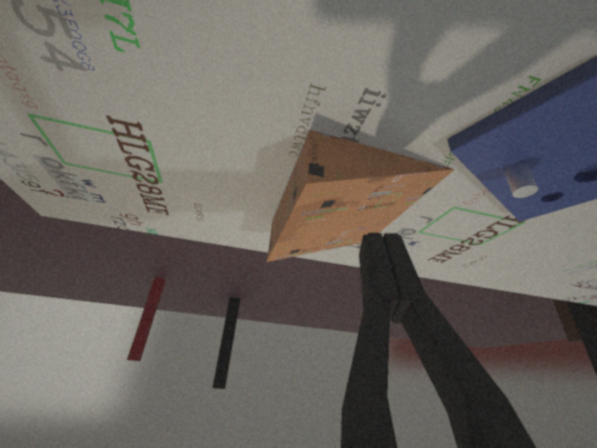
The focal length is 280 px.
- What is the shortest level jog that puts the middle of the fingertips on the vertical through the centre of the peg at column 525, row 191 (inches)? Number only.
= 2.8
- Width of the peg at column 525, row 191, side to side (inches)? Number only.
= 0.4
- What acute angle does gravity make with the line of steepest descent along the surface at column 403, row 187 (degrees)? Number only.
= 68
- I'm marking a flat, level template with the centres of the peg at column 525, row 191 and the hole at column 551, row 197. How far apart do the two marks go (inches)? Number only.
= 1.6
